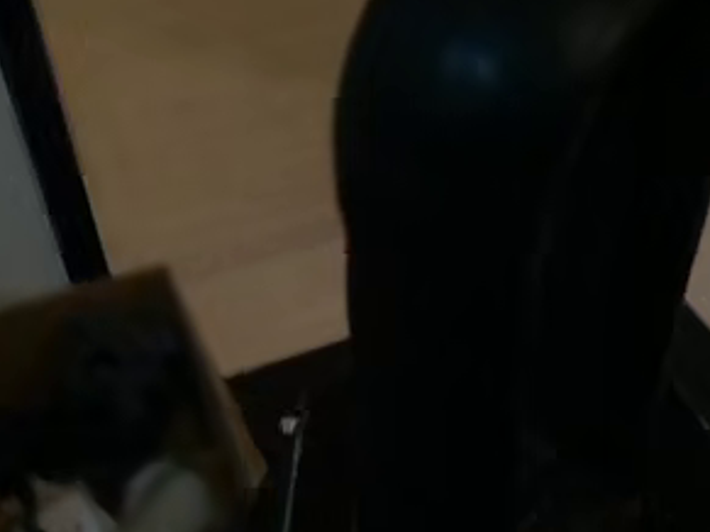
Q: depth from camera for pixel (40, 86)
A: roughly 19.9 inches
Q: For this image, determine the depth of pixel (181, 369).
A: roughly 23.9 inches
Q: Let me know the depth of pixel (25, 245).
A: roughly 22.5 inches
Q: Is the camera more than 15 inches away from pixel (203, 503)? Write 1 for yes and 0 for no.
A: 1
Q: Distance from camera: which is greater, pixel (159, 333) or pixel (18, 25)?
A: pixel (159, 333)
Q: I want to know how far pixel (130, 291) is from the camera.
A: roughly 23.7 inches
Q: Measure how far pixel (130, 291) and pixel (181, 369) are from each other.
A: roughly 2.2 inches
